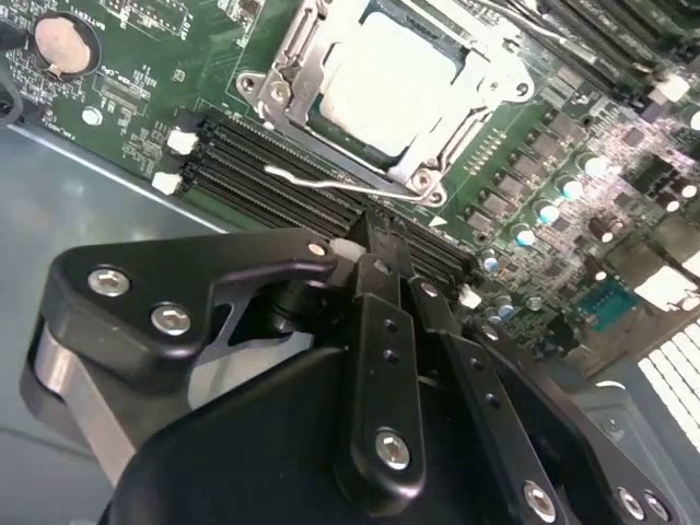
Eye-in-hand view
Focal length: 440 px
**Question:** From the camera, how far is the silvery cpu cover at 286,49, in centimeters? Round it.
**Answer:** Approx. 16 cm.

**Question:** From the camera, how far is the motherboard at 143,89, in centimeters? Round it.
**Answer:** Approx. 18 cm.

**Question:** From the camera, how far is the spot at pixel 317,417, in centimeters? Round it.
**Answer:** Approx. 7 cm.

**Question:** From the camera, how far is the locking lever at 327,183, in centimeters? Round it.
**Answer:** Approx. 19 cm.

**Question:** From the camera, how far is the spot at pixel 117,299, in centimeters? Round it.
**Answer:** Approx. 7 cm.

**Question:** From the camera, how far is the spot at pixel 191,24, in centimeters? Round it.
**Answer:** Approx. 16 cm.

